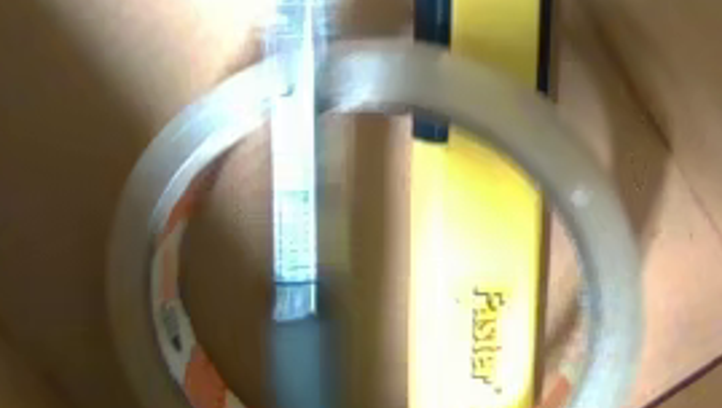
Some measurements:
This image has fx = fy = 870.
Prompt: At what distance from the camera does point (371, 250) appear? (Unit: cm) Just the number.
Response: 17.5

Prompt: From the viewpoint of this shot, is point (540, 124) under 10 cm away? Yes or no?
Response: no

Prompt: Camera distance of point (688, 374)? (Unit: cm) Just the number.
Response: 19.2

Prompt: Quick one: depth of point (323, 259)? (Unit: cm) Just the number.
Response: 17.4

